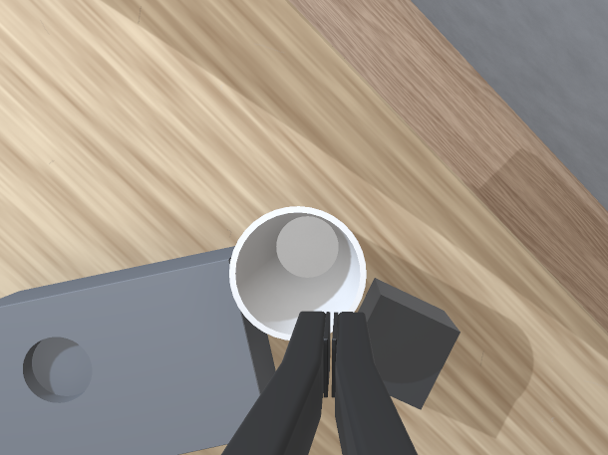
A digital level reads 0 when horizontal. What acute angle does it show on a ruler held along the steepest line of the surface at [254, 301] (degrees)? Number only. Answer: 84
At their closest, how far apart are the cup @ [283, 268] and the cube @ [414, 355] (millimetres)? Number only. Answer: 21
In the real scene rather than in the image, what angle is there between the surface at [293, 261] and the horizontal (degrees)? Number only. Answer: 0
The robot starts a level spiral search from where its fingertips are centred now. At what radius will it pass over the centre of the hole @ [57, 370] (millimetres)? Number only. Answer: 163
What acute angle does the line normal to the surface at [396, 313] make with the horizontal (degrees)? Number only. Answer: 90
